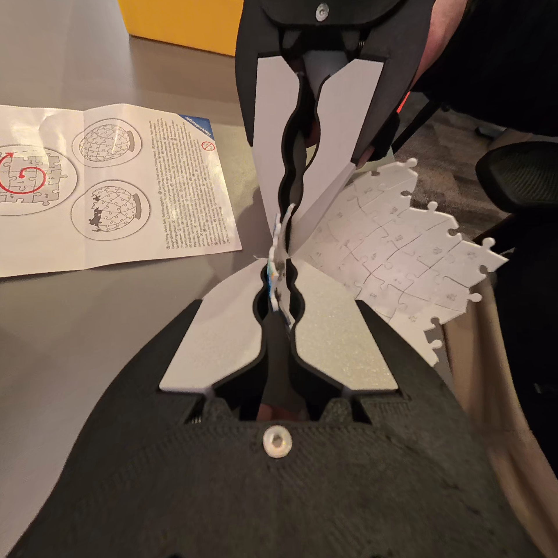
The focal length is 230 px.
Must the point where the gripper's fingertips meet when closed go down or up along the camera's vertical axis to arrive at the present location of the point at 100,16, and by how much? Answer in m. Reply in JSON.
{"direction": "up", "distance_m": 0.268}

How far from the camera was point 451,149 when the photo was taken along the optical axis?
5.563 feet

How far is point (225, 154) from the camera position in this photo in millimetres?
221

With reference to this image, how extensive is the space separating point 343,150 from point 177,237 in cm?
12.9

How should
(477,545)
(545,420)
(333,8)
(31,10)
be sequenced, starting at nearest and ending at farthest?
(477,545)
(333,8)
(545,420)
(31,10)

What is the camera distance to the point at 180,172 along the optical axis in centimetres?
19.9

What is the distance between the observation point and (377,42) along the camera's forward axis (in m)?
0.10

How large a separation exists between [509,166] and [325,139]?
216mm

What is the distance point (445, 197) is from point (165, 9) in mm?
1687

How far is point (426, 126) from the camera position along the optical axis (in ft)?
5.68

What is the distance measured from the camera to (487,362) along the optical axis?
0.718ft

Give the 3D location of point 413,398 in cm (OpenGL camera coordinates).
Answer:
(3.5, -3.1, -6.0)

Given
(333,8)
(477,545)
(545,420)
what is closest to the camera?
(477,545)

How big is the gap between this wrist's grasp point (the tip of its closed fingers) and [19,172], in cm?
19.5

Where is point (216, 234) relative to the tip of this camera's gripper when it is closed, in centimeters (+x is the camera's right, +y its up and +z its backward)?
(-5.0, 2.5, -4.5)

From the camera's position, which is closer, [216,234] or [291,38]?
[291,38]

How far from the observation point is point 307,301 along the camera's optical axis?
93 millimetres

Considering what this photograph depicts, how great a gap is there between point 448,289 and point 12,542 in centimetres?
26.2

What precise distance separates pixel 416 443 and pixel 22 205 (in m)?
0.24

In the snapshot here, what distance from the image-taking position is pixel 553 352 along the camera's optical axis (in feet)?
0.59

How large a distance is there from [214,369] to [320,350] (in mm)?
32

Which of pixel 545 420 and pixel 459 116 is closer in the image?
pixel 545 420

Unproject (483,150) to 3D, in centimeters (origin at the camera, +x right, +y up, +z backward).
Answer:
(158.1, 99.5, -180.8)

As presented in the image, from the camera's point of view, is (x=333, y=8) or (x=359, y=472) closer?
(x=359, y=472)

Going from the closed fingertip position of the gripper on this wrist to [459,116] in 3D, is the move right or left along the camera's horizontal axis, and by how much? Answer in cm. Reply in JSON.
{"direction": "right", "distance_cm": 148.6}

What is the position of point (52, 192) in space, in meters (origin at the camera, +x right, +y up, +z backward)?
(-0.160, 0.061, -0.166)

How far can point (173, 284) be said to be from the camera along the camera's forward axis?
164 mm
